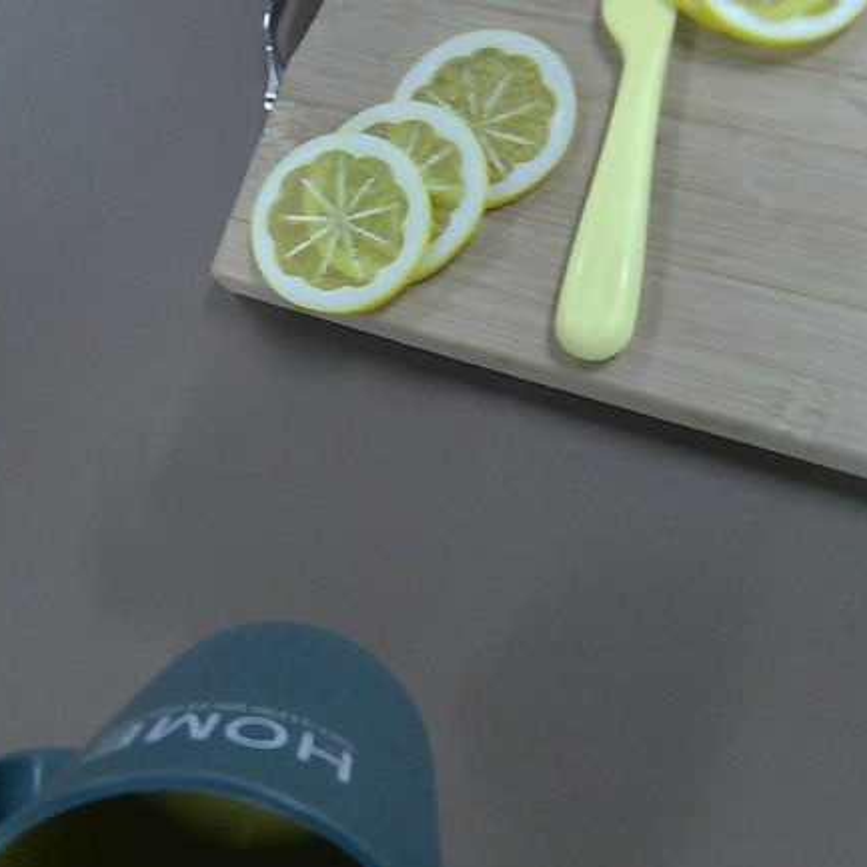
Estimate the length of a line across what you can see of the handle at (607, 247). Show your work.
Physical span ≈ 9.6 cm
Opposite edges: (587, 360), (643, 50)
Span in pixels = √((643 - 587)² + (360 - 50)²) = 315 px
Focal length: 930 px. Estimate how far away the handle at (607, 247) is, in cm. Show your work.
Depth = focal length × physical span / span in pixels = 930 × 9.6 / 315 = 28.3 cm
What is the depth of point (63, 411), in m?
0.326
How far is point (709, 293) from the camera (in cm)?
26.6
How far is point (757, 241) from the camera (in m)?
0.265
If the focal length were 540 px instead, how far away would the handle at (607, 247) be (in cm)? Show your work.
Depth = focal length × physical span / span in pixels = 540 × 9.6 / 315 = 16.5 cm
